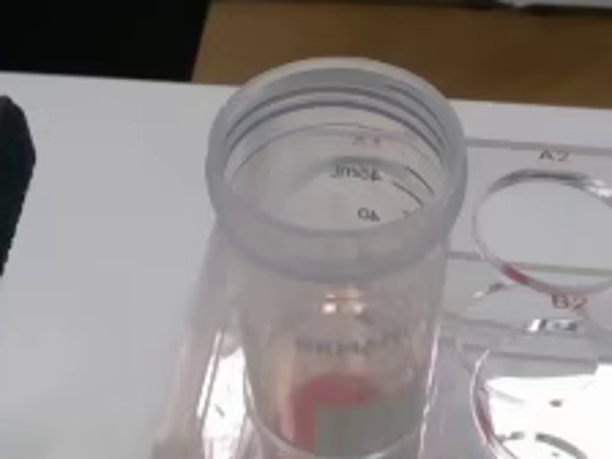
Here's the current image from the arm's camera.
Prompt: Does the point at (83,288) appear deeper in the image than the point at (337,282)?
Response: Yes.

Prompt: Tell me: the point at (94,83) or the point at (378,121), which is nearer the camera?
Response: The point at (378,121).

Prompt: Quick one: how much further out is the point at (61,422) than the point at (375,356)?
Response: Roughly 10.5 cm.

